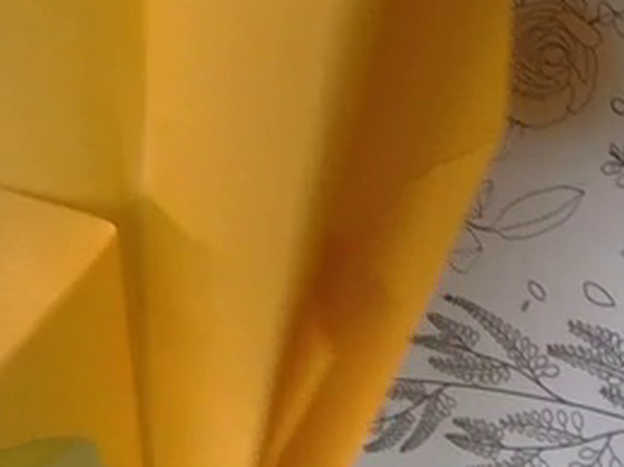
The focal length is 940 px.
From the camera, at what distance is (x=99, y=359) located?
14.8cm

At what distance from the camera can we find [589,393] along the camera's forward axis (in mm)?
181

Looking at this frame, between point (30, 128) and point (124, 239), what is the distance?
2.3cm

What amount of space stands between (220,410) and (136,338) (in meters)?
0.02

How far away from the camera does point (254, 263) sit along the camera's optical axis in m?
0.13

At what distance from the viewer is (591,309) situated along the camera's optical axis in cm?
18.0

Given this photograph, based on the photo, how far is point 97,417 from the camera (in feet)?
0.49

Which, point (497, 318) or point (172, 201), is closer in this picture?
point (172, 201)

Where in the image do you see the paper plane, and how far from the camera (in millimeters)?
(196, 46), 144 millimeters

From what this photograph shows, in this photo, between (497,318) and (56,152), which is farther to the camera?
(497,318)

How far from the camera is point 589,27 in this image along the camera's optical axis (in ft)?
0.59

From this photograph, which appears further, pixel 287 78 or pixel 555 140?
pixel 555 140

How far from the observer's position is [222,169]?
0.14m

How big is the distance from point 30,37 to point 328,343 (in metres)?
0.06

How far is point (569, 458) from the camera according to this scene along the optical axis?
0.18 meters

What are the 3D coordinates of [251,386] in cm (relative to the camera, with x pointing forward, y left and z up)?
(14.0, 0.8, -2.1)

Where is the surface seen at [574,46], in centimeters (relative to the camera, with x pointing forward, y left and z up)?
(18.1, -5.2, 3.7)
